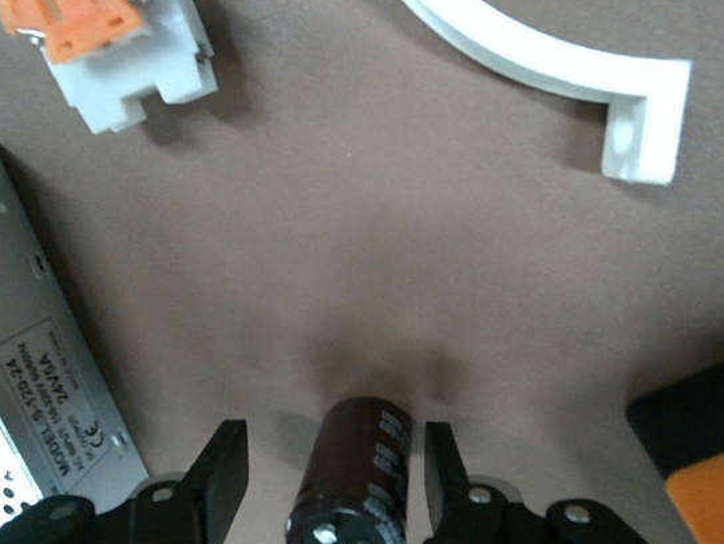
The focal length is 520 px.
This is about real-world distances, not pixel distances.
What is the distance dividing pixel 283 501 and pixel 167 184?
111 millimetres

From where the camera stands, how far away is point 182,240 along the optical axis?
152 mm

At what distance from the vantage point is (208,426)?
0.171 metres

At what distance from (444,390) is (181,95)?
4.25 inches

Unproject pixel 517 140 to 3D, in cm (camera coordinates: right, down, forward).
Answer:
(4.0, -3.4, 13.2)

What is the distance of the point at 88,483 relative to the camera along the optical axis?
154mm

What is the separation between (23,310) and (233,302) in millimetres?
58

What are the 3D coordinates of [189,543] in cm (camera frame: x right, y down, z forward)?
(-3.0, 4.8, 9.1)

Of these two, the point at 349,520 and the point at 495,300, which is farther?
the point at 495,300

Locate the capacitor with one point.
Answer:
[356,485]

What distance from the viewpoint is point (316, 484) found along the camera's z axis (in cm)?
12.8

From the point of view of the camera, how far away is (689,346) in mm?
142

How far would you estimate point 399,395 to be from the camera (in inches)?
6.26

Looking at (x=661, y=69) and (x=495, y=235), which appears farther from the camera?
(x=495, y=235)

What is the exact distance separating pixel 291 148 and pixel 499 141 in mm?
55

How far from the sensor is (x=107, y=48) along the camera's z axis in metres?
0.113

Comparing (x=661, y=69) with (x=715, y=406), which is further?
(x=715, y=406)

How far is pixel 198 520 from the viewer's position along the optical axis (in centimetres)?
11.8

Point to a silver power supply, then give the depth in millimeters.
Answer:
[2, 386], 135 millimeters
